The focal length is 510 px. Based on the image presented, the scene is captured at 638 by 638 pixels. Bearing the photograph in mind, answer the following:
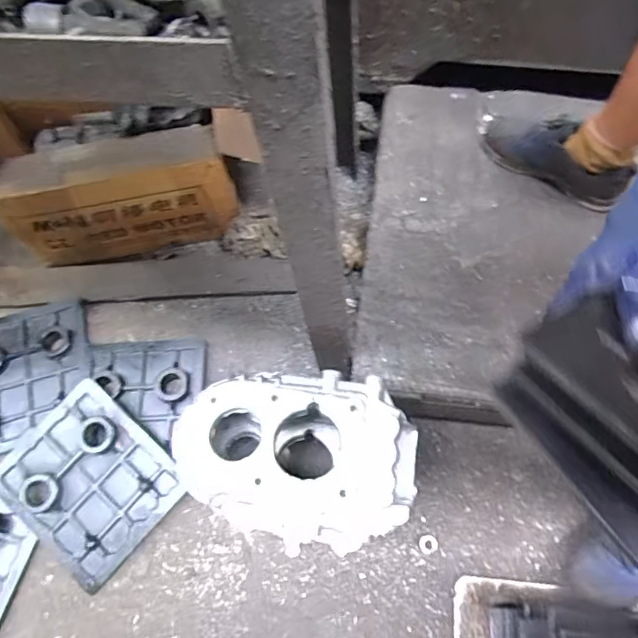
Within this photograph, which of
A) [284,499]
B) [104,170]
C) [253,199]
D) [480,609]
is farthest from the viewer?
[253,199]

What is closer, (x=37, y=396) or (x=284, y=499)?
(x=284, y=499)

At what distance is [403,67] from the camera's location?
0.91m

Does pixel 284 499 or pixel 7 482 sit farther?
pixel 7 482

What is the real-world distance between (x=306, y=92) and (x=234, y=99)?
0.05 metres

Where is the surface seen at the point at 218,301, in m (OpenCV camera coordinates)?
(-0.183, -0.034, 0.948)

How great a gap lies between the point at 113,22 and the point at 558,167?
26.94 inches

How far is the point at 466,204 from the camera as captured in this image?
82.6 cm

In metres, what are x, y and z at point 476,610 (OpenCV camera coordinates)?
(0.223, 0.411, 0.727)

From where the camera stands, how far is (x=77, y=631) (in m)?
0.75

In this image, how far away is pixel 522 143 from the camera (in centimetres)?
80.4

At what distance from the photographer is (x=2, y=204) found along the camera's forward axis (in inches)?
31.79

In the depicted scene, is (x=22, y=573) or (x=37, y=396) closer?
(x=22, y=573)

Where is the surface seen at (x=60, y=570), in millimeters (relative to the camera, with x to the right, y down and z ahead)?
(-375, 364, 779)

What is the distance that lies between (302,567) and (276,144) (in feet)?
2.12

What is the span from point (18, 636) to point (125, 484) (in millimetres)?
233

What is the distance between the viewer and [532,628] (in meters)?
0.57

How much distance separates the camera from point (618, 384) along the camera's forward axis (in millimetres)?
340

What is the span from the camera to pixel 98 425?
80.7 cm

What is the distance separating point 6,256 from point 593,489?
102.8 cm

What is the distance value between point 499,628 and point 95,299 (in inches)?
32.82

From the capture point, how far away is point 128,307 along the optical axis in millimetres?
957

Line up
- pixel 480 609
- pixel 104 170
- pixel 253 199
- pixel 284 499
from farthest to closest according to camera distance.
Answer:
pixel 253 199 > pixel 104 170 > pixel 480 609 > pixel 284 499
